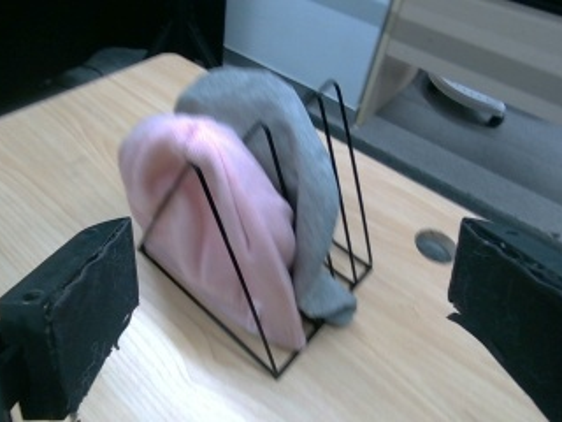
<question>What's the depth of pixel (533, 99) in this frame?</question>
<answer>1217mm</answer>
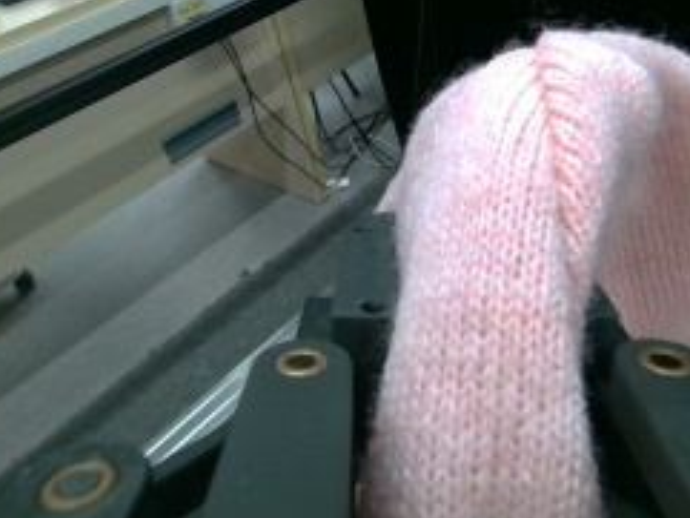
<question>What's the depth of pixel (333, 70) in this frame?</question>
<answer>1681mm</answer>
